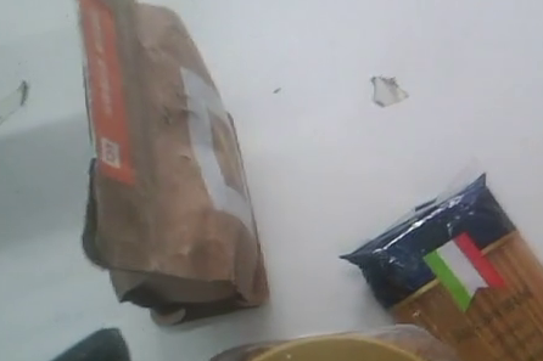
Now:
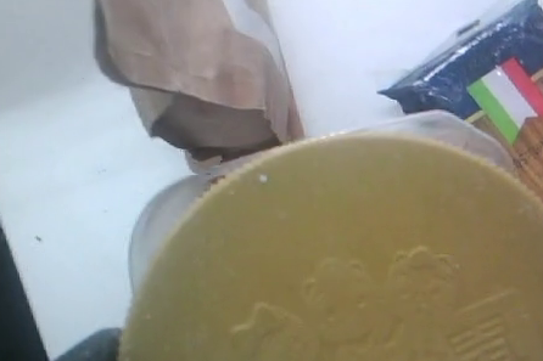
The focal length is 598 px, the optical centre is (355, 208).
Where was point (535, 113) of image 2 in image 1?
[486, 284]
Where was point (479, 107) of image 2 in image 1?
[433, 275]
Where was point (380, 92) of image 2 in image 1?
[342, 257]
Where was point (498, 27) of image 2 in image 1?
[451, 205]
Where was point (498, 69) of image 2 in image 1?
[451, 243]
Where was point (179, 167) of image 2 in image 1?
[141, 319]
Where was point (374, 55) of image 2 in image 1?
[340, 219]
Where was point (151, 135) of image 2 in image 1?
[121, 300]
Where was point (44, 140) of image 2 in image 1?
[11, 286]
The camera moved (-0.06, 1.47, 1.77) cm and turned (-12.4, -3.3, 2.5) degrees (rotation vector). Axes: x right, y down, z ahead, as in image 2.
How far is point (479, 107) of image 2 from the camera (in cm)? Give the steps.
Match in image 1: (433, 275)
Lens distortion: small
With the camera's turn undone = (433, 275) rotated by (12.4, 3.3, -2.5) degrees = (468, 141)
Parallax in y = 141 − 107 = 34 px
Pixels from centre = 141 − 208 = -67 px
Depth = (focal length × move down − pixels from centre × move ahead) / parallax = (598 × 1.47 − (-67) × 1.77) / 34 = (879.06 − (-118.59)) / 34 = 997.65 / 34 = 29.3 cm
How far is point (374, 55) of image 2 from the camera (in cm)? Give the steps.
Match in image 1: (340, 219)
Lens distortion: small
With the camera's turn undone = (340, 219) rotated by (12.4, 3.3, -2.5) degrees = (372, 88)
Parallax in y = 88 − 55 = 33 px
Pixels from centre = 88 − 208 = -120 px
Depth = (focal length × move down − pixels from centre × move ahead) / parallax = (598 × 1.47 − (-120) × 1.77) / 33 = (879.06 − (-212.4)) / 33 = 1091.46 / 33 = 33.1 cm
